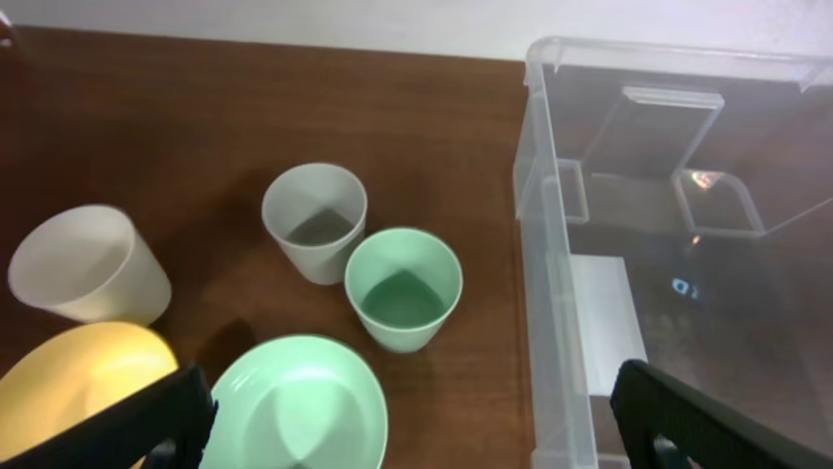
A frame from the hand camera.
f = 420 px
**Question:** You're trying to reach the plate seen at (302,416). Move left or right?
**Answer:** Left.

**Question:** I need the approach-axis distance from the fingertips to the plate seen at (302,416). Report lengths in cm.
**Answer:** Approx. 15 cm.

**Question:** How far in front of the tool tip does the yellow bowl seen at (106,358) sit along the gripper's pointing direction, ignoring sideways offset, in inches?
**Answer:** Approx. 7 in.

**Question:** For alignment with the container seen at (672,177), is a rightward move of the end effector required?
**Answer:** Yes.

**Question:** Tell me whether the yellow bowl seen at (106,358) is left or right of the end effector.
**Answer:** Left.

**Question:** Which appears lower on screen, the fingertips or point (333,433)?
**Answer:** Point (333,433).

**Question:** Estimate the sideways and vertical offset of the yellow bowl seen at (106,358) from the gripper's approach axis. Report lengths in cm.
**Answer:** Left 23 cm, down 15 cm.

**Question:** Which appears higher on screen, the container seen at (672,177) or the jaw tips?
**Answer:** The container seen at (672,177).

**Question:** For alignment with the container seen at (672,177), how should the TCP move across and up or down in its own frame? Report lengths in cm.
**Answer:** Right 27 cm, down 7 cm.

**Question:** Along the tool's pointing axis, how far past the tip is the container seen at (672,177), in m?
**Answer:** Approx. 0.35 m.

